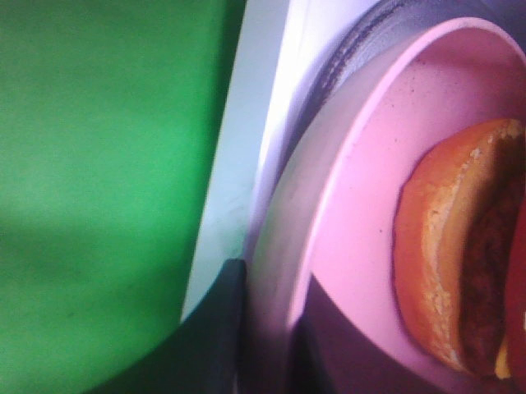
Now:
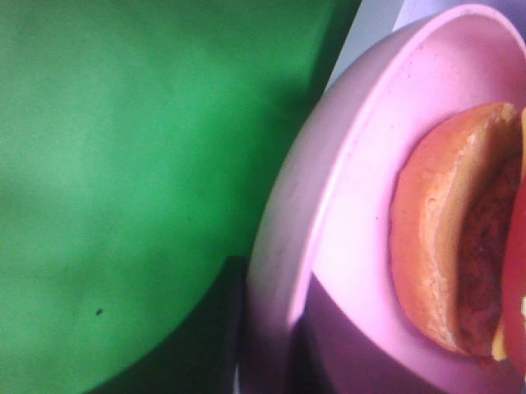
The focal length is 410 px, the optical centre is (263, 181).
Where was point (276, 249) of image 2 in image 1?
moved
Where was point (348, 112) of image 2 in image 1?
moved
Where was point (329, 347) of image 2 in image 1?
on the gripper
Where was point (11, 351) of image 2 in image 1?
out of view
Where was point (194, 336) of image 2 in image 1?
on the gripper
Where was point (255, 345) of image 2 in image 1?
on the gripper
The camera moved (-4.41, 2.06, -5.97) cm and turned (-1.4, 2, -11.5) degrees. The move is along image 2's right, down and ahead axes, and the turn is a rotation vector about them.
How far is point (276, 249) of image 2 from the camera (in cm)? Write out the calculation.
Same point in image 1: it moved, so can't triangulate
Depth by eye ~ 9.2 cm
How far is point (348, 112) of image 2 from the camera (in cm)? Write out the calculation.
Same point in image 1: it moved, so can't triangulate
Depth by eye ~ 9.2 cm
